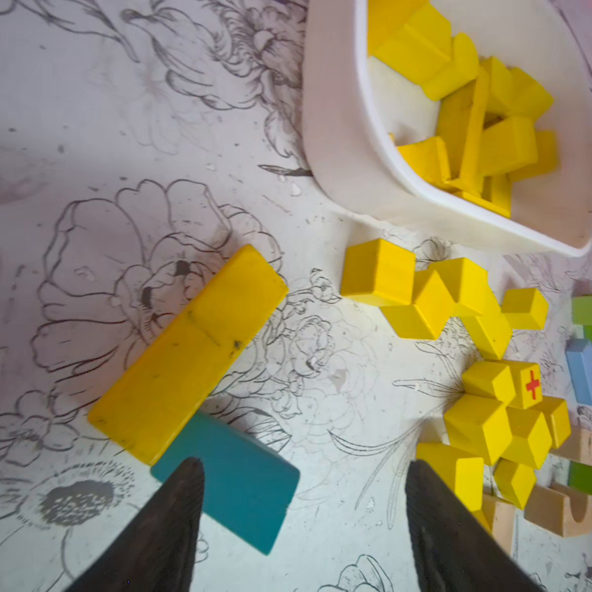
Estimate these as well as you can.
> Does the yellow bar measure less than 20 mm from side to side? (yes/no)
no
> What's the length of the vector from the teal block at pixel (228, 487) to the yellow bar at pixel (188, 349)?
It's about 55 mm.
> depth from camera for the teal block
I'd say 134 mm.
